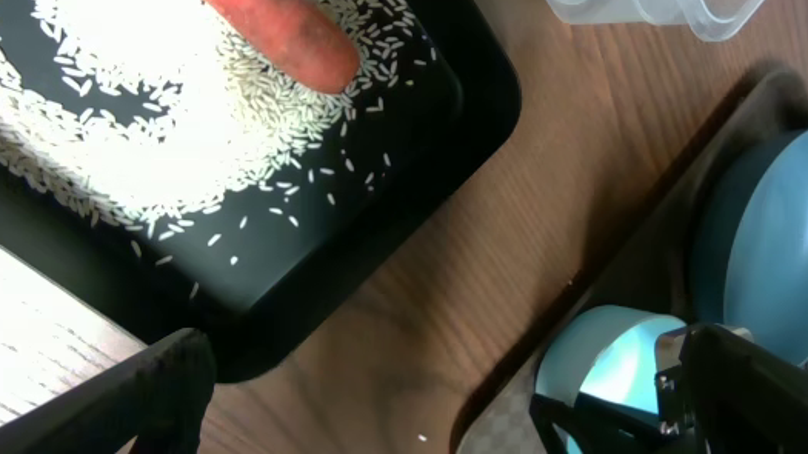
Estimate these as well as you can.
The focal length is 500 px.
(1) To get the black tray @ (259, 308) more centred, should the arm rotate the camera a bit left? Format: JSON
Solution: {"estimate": "yes"}
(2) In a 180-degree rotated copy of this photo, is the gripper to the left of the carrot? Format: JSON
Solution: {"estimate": "yes"}
